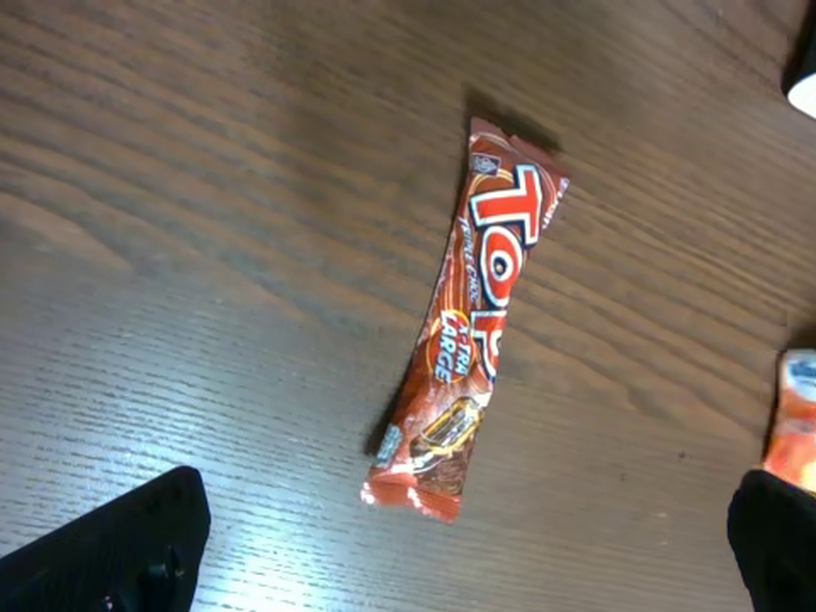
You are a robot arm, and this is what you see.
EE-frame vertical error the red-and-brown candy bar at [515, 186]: up 0.7 inches
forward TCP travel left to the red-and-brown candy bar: 6.0 inches
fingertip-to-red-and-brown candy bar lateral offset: right 0.8 inches
